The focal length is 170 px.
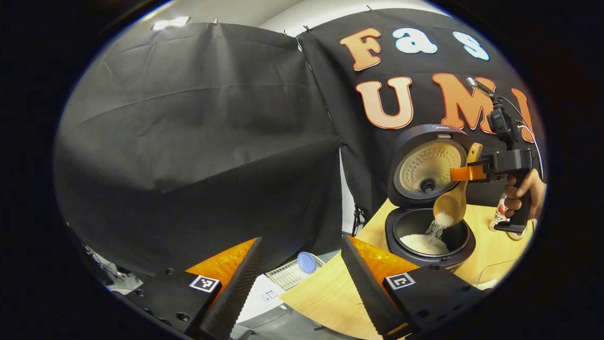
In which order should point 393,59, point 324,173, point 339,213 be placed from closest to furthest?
point 393,59 → point 324,173 → point 339,213

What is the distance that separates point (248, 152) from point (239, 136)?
0.077 m

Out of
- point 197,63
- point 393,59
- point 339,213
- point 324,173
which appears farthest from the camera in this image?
point 339,213

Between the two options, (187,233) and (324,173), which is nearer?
(187,233)

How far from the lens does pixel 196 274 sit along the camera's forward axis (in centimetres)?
6.7

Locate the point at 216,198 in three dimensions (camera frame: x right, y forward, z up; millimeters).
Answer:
(-303, 523, -113)

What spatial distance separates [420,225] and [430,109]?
59.1 centimetres

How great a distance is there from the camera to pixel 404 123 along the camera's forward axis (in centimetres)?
68.6

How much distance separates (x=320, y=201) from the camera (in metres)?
1.044

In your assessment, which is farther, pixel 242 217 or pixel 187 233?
pixel 242 217

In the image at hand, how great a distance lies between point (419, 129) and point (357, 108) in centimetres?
72.1

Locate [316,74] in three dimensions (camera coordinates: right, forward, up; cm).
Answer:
(10.0, 95.2, 74.2)

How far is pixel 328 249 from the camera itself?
131.9 cm

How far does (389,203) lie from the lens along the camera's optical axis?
717 mm

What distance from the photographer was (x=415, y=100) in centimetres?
59.0

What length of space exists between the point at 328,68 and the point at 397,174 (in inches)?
37.66

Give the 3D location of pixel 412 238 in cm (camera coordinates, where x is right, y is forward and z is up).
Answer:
(33.0, 36.8, -23.2)

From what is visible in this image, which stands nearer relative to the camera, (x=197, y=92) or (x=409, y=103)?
(x=197, y=92)

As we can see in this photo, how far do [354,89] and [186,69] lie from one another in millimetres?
890

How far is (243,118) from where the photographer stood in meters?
0.599

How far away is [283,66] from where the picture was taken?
0.785 metres

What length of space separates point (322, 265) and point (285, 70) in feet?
5.391

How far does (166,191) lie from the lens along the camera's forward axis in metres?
0.401
